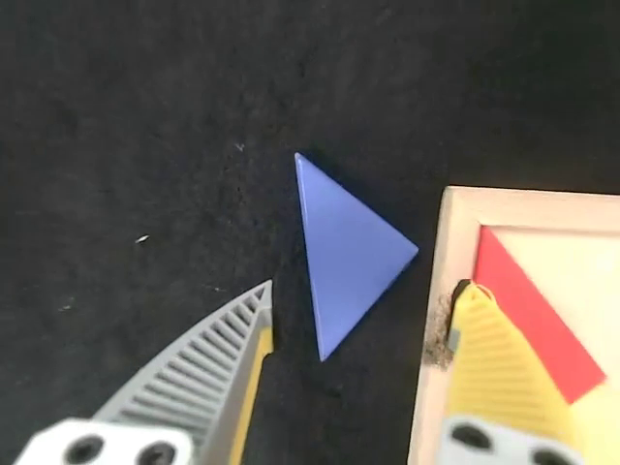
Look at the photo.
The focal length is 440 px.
**What is the depth value of the spot at pixel (283,197)?
[A] 29.1 centimeters [B] 62.6 centimeters [C] 6.3 centimeters [D] 13.5 centimeters**
D

**Tell me how far it is between the spot at pixel (134,342) and the spot at pixel (340,412).
[A] 10.7 centimeters [B] 7.3 centimeters**
B

**distance the spot at pixel (567,155) and the spot at pixel (54,200)
[A] 115.0 centimeters [B] 30.5 centimeters [C] 15.7 centimeters [D] 59.3 centimeters**
C

